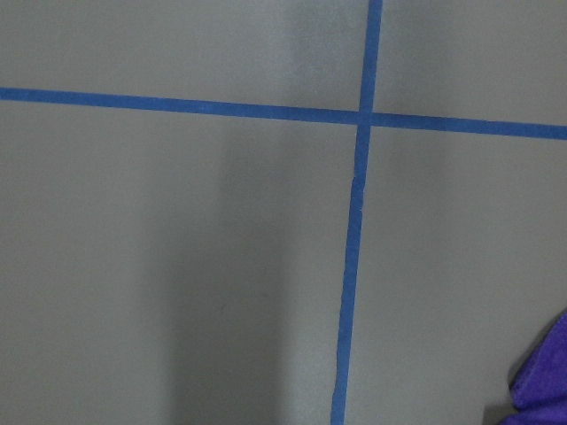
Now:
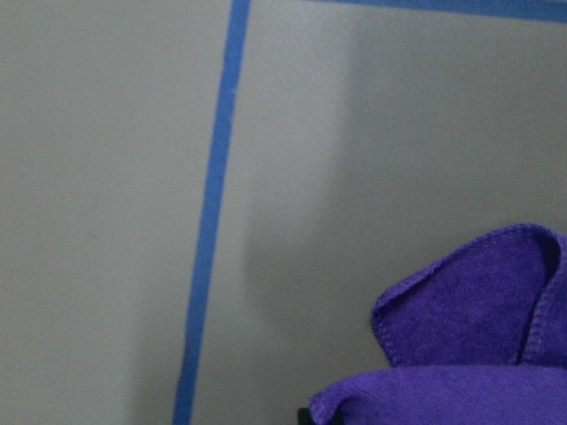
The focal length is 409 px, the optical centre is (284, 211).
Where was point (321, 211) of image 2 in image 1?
[426, 268]
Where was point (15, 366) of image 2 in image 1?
[208, 393]
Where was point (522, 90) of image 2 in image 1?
[553, 183]
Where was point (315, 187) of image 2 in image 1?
[421, 252]
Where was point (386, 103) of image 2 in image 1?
[466, 194]
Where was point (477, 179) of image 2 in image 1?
[529, 242]
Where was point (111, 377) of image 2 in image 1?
[283, 395]
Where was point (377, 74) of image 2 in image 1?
[458, 175]
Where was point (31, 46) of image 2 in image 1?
[204, 160]
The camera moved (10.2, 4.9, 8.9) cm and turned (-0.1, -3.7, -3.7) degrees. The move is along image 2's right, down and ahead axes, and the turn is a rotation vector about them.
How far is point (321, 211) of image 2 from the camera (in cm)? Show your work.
Same point in image 1: (426, 268)
Lens distortion: small
Without the rotation = (426, 268) rotated by (0.1, 3.7, 3.7) degrees = (452, 279)
Disparity in x = 452 - 321 = 131 px
Pixels from centre = 452 - 284 = 168 px
Depth = (focal length * move right - pixels from centre * move ahead) / disparity = (409 * 10.2 - 168 * 8.9) / 131 = (4171.8 - 1495.2) / 131 = 2676.6 / 131 = 20.4 cm
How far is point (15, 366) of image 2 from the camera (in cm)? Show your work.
Same point in image 1: (208, 393)
Lens distortion: small
Without the rotation = (208, 393) rotated by (0.1, 3.7, 3.7) degrees = (224, 386)
Disparity in x = 224 - 15 = 209 px
Pixels from centre = 224 - 284 = -60 px
Depth = (focal length * move right - pixels from centre * move ahead) / disparity = (409 * 10.2 - (-60) * 8.9) / 209 = (4171.8 - (-534)) / 209 = 4705.8 / 209 = 22.5 cm
